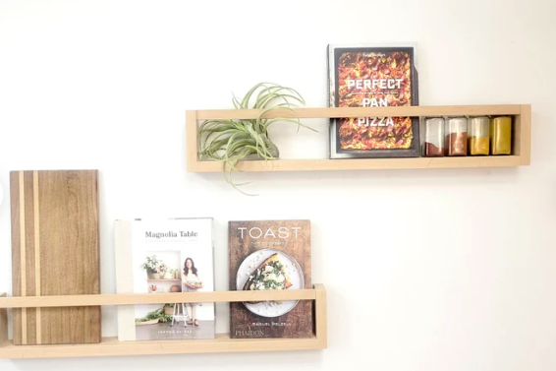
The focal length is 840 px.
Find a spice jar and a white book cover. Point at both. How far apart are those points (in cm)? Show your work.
Spice jar: pixel (456, 136), depth ~ 177.2 cm
White book cover: pixel (165, 274), depth ~ 180.6 cm
Offset across the image ~ 68.3 cm
Depth offset = 180.6 - 177.2 = 3.4 cm
Straight-line distance = sqrt(offset across the image**2 + depth offset**2) = sqrt(68.3**2 + 3.4**2) = 68.4 cm
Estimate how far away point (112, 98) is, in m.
1.818
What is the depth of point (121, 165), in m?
1.825
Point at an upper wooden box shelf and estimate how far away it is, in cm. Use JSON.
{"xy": [368, 163], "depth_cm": 176.2}
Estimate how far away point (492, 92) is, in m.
1.835
